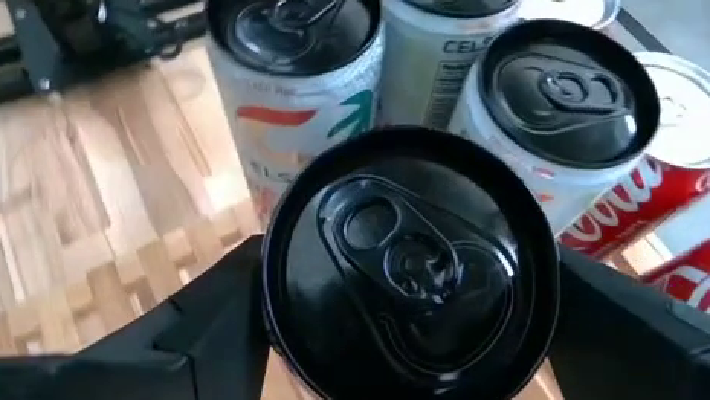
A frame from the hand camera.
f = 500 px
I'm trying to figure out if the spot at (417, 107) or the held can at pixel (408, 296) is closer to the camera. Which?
held can at pixel (408, 296)
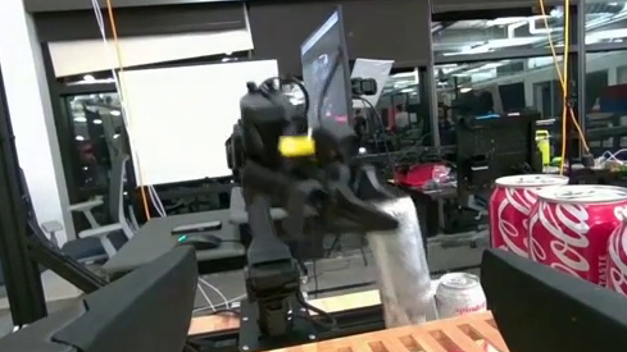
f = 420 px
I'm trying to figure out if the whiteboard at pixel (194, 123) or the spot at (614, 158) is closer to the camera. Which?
spot at (614, 158)
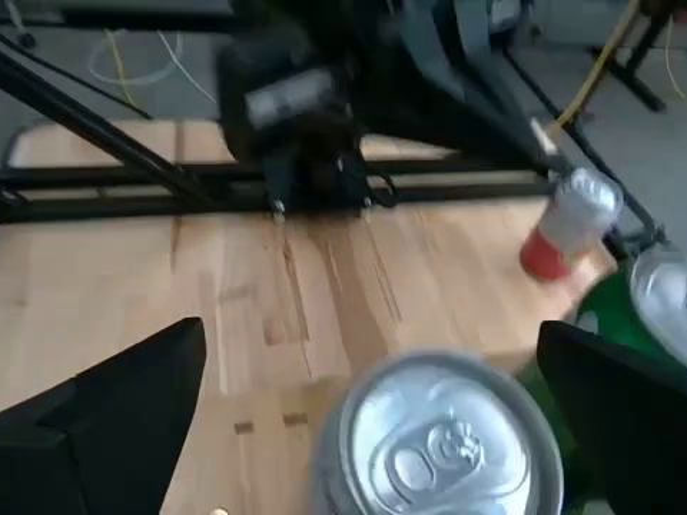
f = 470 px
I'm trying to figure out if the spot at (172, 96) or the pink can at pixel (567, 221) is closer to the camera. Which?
pink can at pixel (567, 221)
